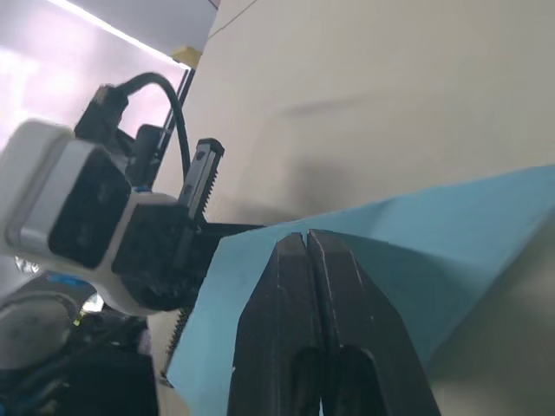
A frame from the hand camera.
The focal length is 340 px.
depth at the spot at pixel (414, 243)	0.09 metres
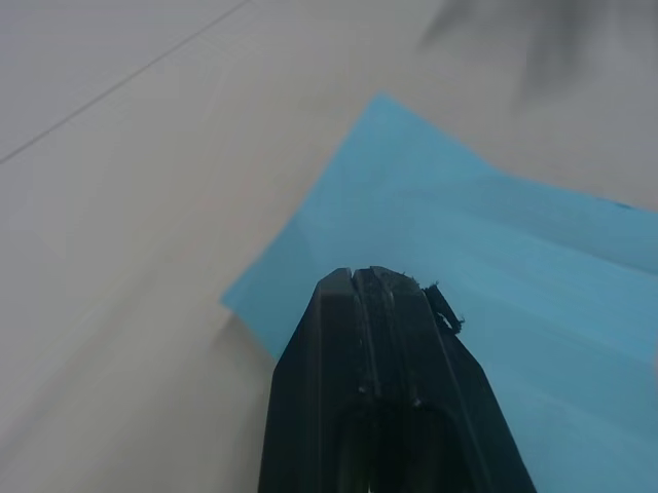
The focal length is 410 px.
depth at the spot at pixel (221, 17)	0.25 metres
